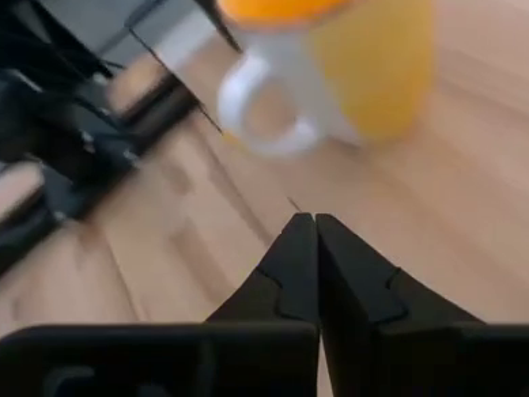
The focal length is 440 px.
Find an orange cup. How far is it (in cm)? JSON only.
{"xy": [336, 16], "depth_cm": 16.1}
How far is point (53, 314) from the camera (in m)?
0.474
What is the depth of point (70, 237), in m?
0.528
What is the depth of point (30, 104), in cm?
44.3
